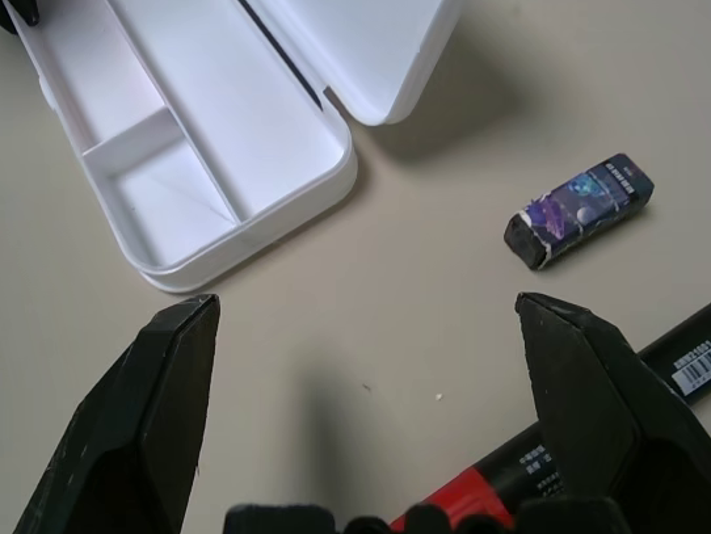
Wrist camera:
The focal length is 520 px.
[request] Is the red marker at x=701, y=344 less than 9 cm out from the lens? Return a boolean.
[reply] false
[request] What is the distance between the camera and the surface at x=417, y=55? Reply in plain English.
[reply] The surface at x=417, y=55 sits about 15 cm away.
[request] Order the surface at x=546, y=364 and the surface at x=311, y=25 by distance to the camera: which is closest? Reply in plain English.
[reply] The surface at x=546, y=364 is in front.
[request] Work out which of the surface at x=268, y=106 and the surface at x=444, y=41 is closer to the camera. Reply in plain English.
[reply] The surface at x=444, y=41.
